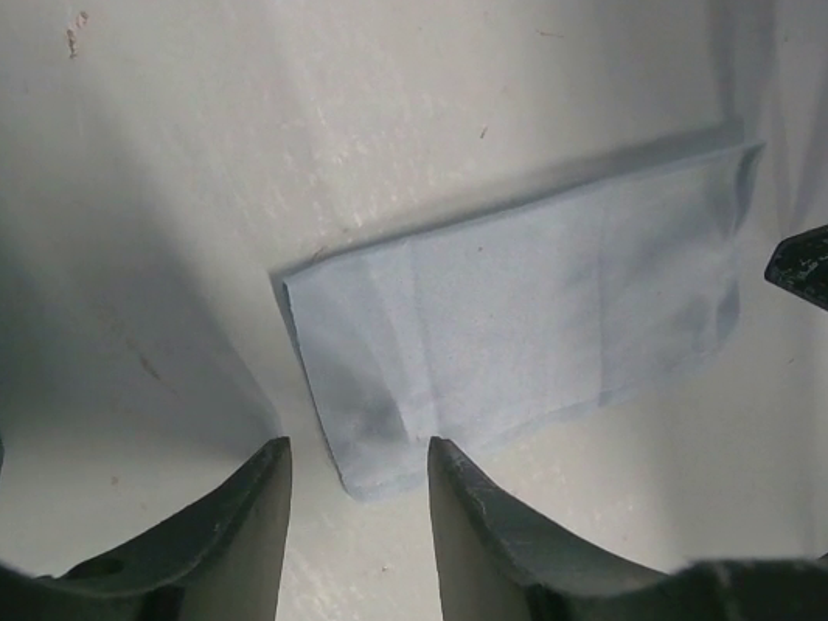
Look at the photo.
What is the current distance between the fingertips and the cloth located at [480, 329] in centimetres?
4.5 centimetres

